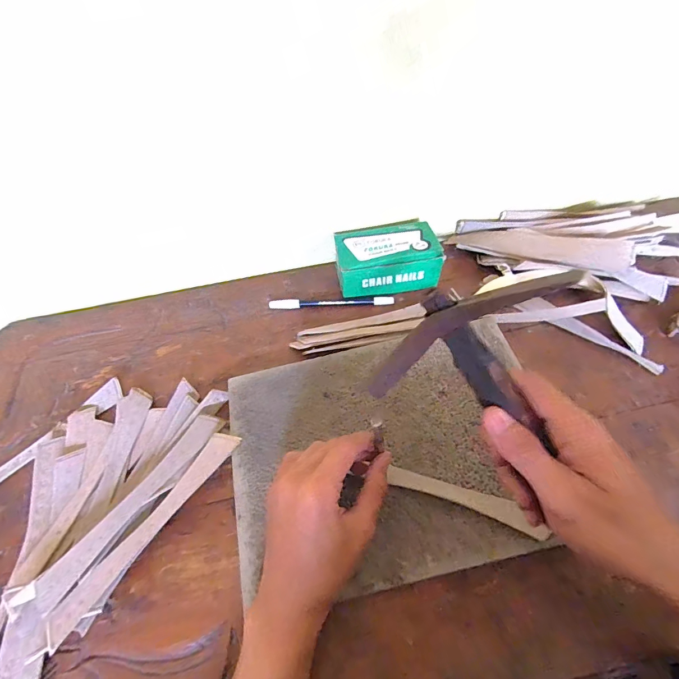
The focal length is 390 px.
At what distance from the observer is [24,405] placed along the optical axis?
1.383 feet

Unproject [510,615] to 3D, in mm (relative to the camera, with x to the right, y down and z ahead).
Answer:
(127, 204, 289)

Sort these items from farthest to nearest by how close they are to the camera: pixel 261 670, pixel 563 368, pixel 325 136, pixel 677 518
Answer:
pixel 325 136
pixel 563 368
pixel 677 518
pixel 261 670

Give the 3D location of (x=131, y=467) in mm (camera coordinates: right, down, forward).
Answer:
(-195, 120, 366)

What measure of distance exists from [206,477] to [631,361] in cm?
43.8

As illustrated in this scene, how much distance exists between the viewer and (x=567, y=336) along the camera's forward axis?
0.427 metres

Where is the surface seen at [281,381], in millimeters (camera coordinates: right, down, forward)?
(-59, 43, 400)

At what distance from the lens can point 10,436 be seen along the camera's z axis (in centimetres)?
40.1

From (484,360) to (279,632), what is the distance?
211mm

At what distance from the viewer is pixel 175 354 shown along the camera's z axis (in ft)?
1.472

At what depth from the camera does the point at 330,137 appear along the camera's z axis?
0.890 meters

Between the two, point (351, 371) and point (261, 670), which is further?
point (351, 371)

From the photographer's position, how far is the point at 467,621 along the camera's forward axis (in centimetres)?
28.9

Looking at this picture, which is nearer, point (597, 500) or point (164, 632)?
point (597, 500)

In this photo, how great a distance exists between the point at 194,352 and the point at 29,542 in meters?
0.219

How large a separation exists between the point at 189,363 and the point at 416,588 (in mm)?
313

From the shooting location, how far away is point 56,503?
1.127 feet

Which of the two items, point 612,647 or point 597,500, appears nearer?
point 597,500

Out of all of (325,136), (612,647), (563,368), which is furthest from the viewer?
(325,136)

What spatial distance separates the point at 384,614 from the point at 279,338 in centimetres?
28.1

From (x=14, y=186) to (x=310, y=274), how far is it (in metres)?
0.750

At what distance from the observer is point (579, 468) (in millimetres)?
212

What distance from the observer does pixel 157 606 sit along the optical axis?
11.96 inches
